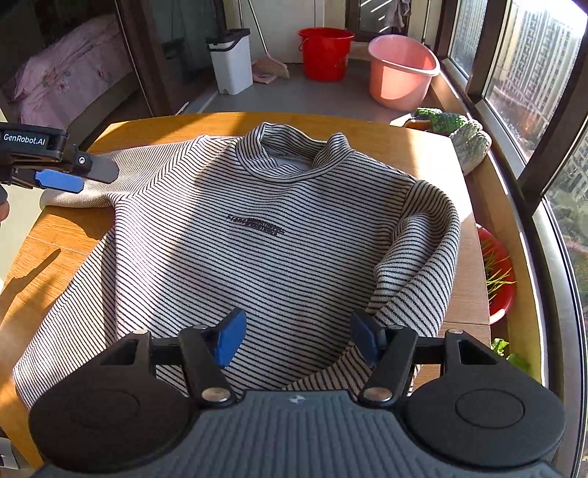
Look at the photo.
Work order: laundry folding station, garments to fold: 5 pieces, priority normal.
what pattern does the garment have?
It has thin dark and light stripes.
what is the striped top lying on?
a wooden table
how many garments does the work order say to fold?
The work order says to fold 5 pieces.
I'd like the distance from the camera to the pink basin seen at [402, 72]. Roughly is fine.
about 106 centimetres
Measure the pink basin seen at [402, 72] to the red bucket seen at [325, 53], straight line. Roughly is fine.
about 50 centimetres
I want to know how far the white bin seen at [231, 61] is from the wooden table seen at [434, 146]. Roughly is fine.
about 140 centimetres
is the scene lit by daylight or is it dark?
It's lit by daylight, with sun and shadows falling across the scene.
